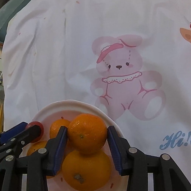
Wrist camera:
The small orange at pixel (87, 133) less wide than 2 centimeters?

Nope

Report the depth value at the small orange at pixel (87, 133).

10.2 centimeters

